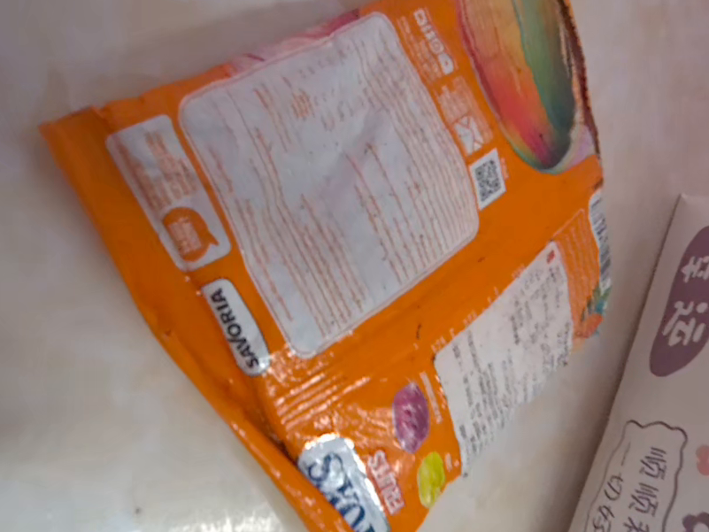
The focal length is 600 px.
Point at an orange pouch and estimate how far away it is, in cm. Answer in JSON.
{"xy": [347, 201], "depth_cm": 14.1}
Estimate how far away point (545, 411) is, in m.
0.256
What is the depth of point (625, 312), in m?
0.284
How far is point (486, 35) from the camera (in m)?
0.163
